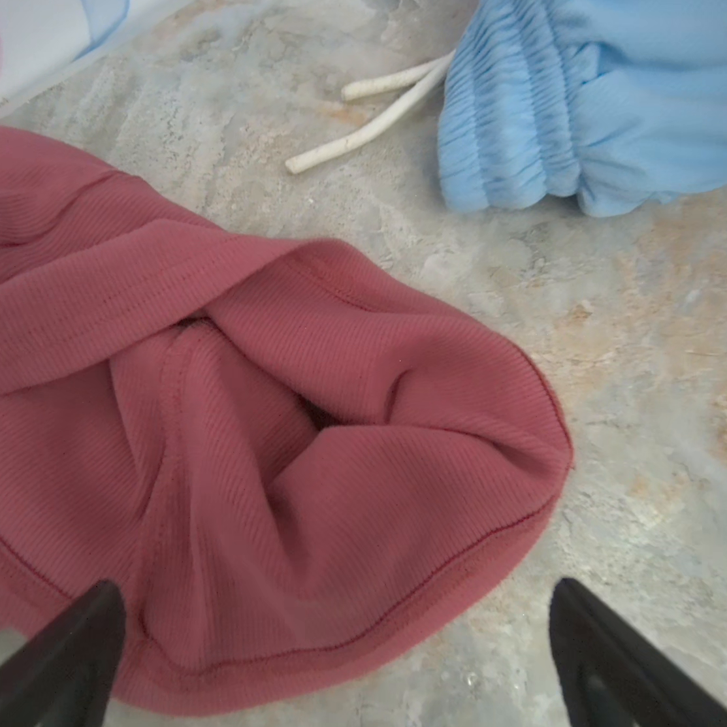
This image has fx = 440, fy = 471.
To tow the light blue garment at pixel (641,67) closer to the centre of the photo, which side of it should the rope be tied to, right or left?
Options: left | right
left

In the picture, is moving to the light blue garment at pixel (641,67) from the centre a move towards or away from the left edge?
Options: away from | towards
away from

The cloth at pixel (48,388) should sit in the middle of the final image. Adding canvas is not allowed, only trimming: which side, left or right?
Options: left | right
right

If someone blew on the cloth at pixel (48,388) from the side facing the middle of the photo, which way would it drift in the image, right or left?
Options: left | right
left

